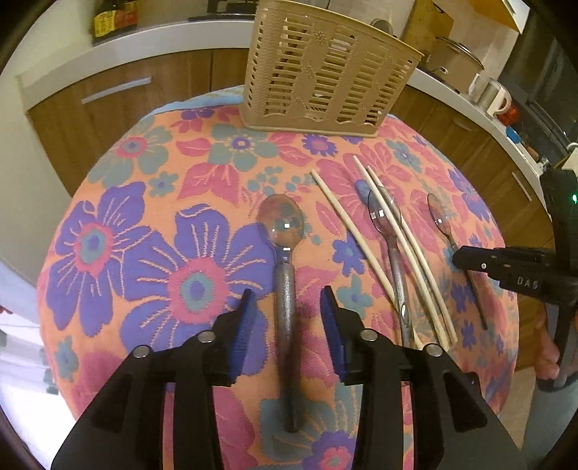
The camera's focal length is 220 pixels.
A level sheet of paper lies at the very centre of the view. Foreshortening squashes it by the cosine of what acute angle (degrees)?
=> Roughly 33 degrees
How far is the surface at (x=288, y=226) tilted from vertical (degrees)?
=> Roughly 83 degrees
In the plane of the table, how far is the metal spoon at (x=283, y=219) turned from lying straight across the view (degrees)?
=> Roughly 82 degrees
